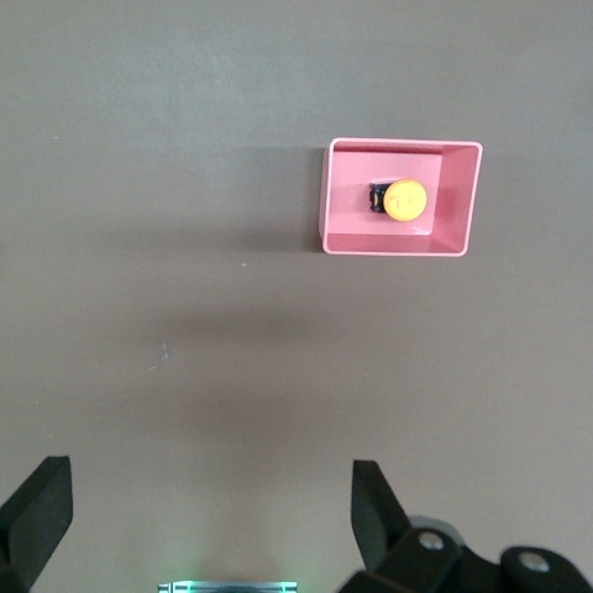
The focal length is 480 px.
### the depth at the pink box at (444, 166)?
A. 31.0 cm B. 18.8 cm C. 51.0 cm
C. 51.0 cm

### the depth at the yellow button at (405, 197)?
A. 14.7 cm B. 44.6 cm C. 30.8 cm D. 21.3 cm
B. 44.6 cm

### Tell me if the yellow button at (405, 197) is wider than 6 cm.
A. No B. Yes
A. No

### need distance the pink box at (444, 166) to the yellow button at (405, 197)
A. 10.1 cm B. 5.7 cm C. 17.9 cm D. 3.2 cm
A. 10.1 cm

